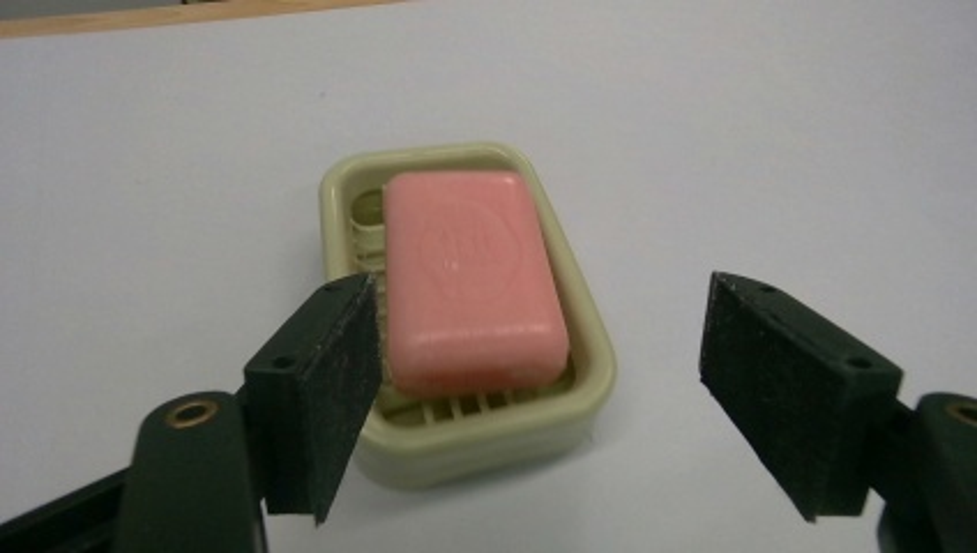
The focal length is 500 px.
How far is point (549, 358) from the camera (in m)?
0.149
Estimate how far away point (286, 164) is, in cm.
23.9
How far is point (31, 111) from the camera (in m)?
0.246
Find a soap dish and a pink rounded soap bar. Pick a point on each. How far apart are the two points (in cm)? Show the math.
Soap dish: at (436, 441), depth ~ 14.1 cm
Pink rounded soap bar: at (475, 328), depth ~ 14.7 cm
Gap in the image plane ~ 3.3 cm
Depth gap = 14.7 - 14.1 = 0.6 cm
Distance = sqrt(gap in the image plane**2 + depth gap**2) = sqrt(3.3**2 + 0.6**2) = 3.4 cm
